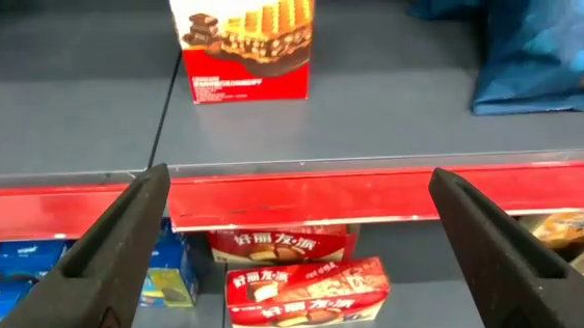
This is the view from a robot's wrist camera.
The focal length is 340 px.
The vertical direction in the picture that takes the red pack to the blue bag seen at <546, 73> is up.
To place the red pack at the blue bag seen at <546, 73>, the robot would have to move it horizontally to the right in the image.
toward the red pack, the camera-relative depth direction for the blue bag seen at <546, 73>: farther
